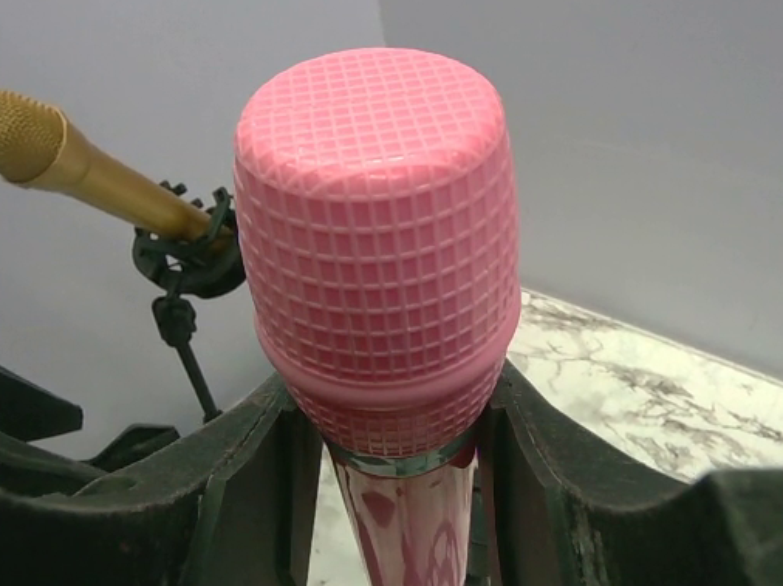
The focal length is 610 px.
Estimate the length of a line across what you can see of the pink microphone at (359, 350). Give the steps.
True size ≈ 3.7 cm
Endpoints: (269, 358), (511, 338)
Size in the image = sqrt((511 - 269)^2 + (358 - 338)^2) = 243 px
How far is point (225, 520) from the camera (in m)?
0.074
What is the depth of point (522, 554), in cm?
9.0
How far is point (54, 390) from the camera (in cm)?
60.4
